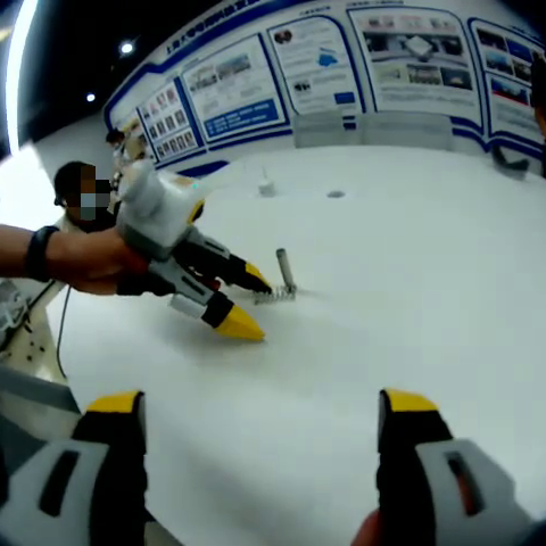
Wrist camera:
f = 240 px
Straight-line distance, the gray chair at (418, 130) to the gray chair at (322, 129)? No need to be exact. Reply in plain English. Estimated: 114 centimeters.
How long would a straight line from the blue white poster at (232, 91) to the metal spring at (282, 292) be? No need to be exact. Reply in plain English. approx 258 centimeters
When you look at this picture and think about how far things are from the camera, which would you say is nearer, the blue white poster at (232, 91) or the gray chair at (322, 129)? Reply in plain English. The gray chair is closest.
